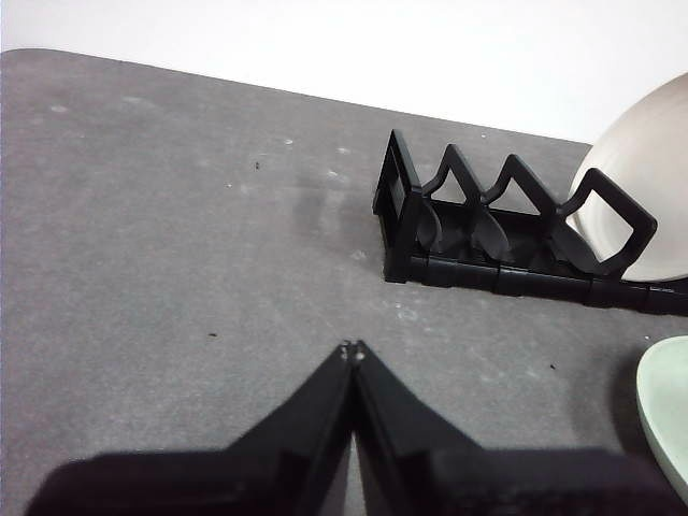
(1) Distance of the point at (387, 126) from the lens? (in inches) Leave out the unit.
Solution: 26.5
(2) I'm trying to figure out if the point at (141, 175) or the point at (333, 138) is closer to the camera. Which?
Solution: point at (141, 175)
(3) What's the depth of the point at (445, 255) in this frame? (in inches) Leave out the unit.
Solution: 14.7
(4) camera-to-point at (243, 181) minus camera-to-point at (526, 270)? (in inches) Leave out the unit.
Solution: 2.9
